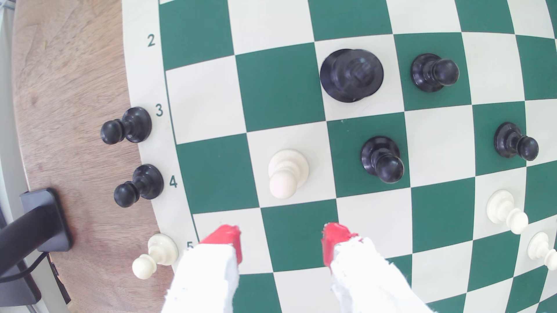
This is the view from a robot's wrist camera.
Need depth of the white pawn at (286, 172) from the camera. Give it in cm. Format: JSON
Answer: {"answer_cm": 14.9}
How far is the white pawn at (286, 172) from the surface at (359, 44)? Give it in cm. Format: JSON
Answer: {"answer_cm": 6.9}
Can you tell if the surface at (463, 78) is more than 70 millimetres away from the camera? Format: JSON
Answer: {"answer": true}
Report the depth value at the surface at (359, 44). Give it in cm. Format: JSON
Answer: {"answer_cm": 15.7}
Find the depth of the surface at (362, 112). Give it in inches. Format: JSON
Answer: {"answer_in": 6.4}
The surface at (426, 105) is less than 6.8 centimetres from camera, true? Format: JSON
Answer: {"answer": false}
